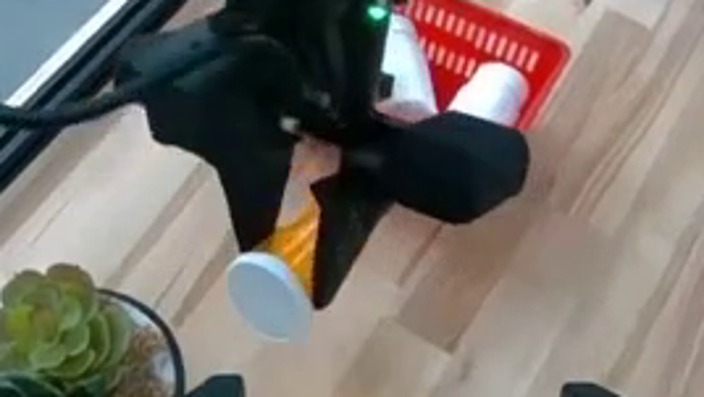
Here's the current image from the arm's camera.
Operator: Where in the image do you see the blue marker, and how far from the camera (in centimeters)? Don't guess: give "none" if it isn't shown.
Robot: none
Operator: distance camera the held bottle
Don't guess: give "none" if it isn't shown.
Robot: ~38.0 cm
